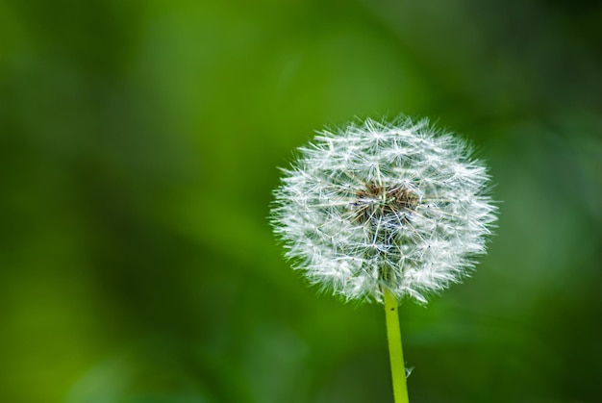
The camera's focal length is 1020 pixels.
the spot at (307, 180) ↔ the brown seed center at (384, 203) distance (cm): 3.2
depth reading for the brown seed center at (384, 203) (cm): 20.4
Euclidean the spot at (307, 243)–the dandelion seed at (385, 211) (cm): 2.5
